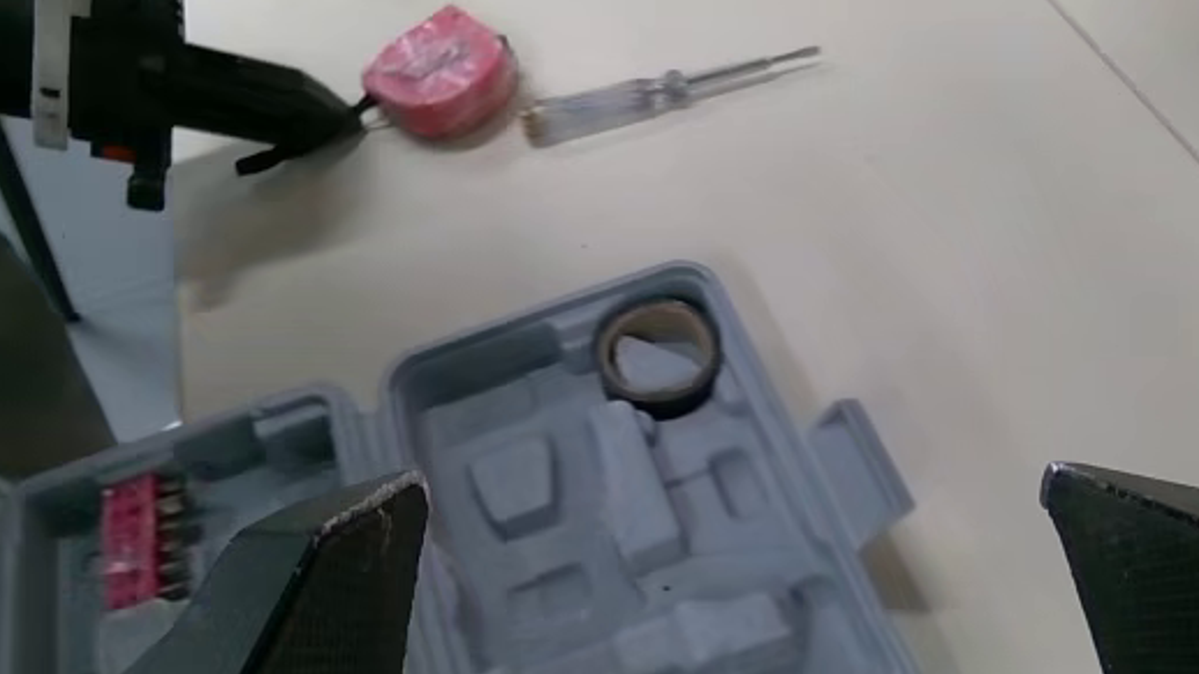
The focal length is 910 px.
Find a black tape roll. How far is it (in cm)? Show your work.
Position in the image: (658, 320)
Edges: (596, 359), (721, 359)
Apparent span = 721 − 596 = 125 px
Real span ≈ 4.2 cm
Depth = focal length × real span / apparent span = 910 × 4.2 / 125 = 30.6 cm
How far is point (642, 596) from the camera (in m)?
0.269
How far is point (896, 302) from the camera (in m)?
0.325
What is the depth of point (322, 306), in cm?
35.2
